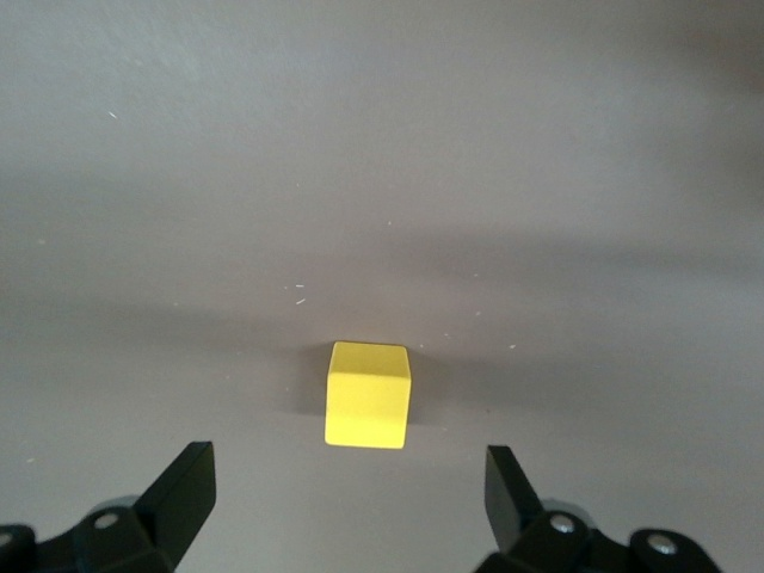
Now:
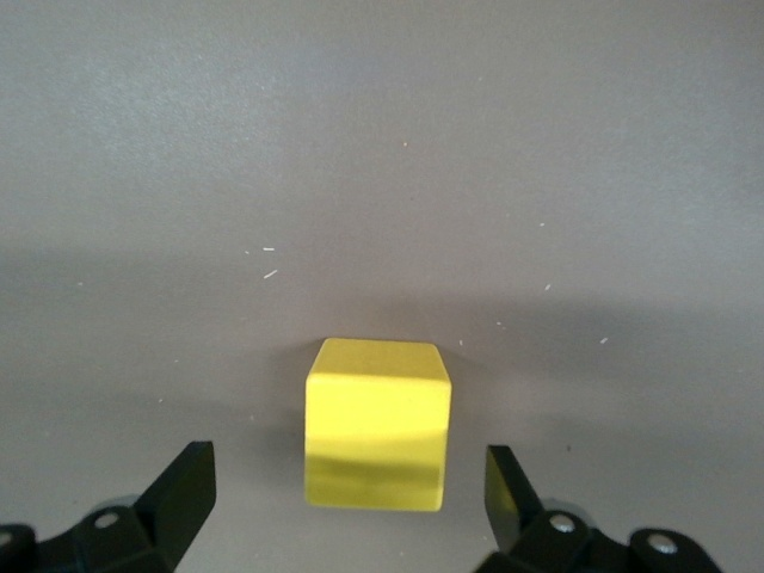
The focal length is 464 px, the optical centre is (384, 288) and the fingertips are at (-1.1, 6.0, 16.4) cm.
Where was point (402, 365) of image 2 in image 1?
[384, 365]
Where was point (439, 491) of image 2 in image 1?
[403, 438]
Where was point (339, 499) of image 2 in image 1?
[345, 442]
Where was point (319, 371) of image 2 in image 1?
[334, 371]
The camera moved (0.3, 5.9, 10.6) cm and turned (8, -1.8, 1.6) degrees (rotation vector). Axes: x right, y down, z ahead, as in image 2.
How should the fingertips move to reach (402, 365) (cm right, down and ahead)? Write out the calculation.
In image 1: (384, 365)
Lens distortion: small
Corrected for the turn = (384, 365) rotated by (-8, 1.8, -1.6) degrees = (402, 433)
Shift in y = 433 − 365 = 68 px
Pixels from centre = 433 − 288 = 145 px
Depth = (focal length × move down − pixels from centre × move ahead) ÷ shift = (464 × 5.9 − 145 × 10.6) ÷ 68 = (2737.6 − 1537) ÷ 68 = 1200.6 ÷ 68 = 17.7 cm
Right of the camera = (x − centre x) × depth ÷ focal length = (402 − 384) × 17.7 ÷ 464 = 0.7 cm
Down from the camera = (y − centre y) × depth ÷ focal length = (365 − 288) × 17.7 ÷ 464 = 2.9 cm
From the fingertips = (right, down, depth) − fingertips = (0.7, 2.9, 17.7) − (-1.1, 6.0, 16.4) = (1.8, -3.1, 1.3) cm
Between the fingers? no
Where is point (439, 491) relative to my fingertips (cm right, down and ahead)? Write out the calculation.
In image 1: (403, 438)
Lens distortion: small
Corrected for the turn = (403, 438) rotated by (-8, 1.8, -1.6) degrees = (425, 513)
Shift in y = 513 − 491 = 22 px
Pixels from centre = 513 − 288 = 225 px
Depth = (focal length × move down − pixels from centre × move ahead) ÷ shift = (464 × 5.9 − 225 × 10.6) ÷ 22 = (2737.6 − 2385) ÷ 22 = 352.6 ÷ 22 = 16.0 cm
Right of the camera = (x − centre x) × depth ÷ focal length = (439 − 384) × 16.0 ÷ 464 = 1.9 cm
Down from the camera = (y − centre y) × depth ÷ focal length = (491 − 288) × 16.0 ÷ 464 = 7.0 cm
From the fingertips = (right, down, depth) − fingertips = (1.9, 7.0, 16.0) − (-1.1, 6.0, 16.4) = (3.0, 1.0, -0.4) cm
Between the fingers? maybe
